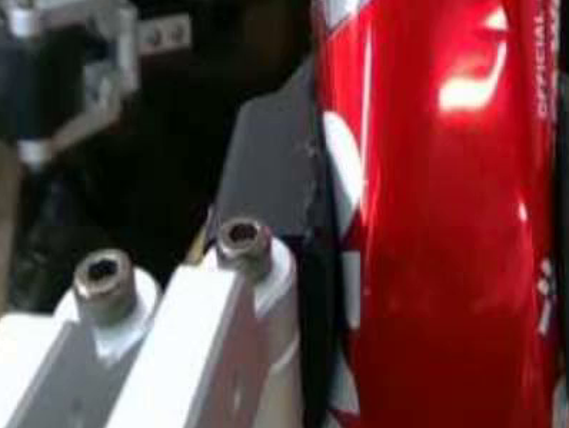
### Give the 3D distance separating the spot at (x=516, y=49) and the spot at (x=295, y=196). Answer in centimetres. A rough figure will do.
about 3 cm

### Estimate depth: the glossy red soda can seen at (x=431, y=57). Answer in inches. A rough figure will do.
about 4 in

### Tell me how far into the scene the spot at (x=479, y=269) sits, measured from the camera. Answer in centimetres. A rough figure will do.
about 10 cm

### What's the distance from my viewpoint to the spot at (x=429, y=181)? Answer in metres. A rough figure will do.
about 0.10 m

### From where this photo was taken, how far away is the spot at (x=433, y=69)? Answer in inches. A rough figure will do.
about 4 in

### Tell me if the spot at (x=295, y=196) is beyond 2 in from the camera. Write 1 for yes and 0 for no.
1

